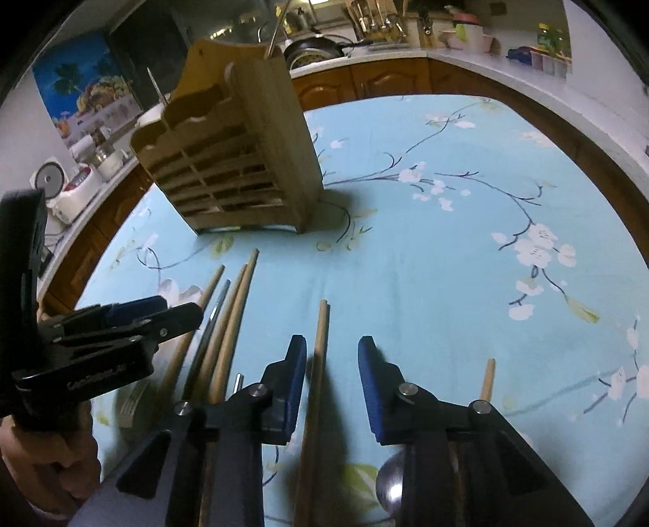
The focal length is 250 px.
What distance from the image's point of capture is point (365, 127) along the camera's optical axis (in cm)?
29.2

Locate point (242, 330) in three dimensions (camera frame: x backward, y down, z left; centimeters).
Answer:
(-15.4, 3.4, 5.7)

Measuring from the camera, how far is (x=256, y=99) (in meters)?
0.118

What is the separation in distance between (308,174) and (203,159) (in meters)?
0.085

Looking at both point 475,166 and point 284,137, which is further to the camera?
point 475,166

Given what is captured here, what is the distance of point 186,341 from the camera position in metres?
0.160

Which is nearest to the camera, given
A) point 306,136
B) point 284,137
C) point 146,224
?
point 284,137

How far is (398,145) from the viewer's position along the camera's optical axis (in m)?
0.242

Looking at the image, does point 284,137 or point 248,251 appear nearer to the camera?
point 284,137

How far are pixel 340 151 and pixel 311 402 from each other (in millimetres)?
256

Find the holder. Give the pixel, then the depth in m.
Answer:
(235, 149), 0.143 m

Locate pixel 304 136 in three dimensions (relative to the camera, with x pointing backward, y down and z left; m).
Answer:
(-0.173, -0.111, 0.020)

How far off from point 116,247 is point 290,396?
1.519ft

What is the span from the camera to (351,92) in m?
0.904

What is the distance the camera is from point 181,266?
0.716 ft

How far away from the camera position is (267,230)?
207 millimetres

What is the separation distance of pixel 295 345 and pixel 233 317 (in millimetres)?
68

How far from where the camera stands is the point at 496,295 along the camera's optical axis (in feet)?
0.391
